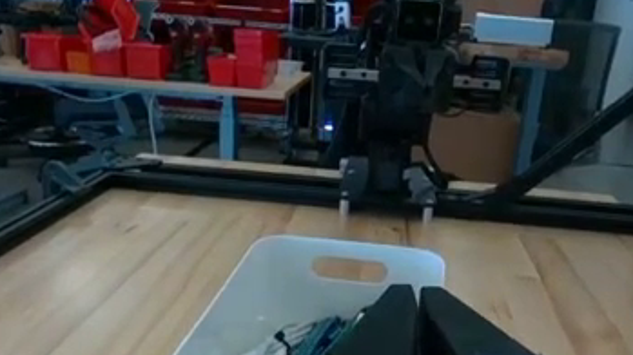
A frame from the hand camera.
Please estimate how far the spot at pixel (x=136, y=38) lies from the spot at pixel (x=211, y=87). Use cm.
44 cm
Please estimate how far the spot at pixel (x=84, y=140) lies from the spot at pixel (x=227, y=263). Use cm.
352 cm
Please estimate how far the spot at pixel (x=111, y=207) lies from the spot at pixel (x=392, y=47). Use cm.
40 cm
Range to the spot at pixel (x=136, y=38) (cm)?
249 cm
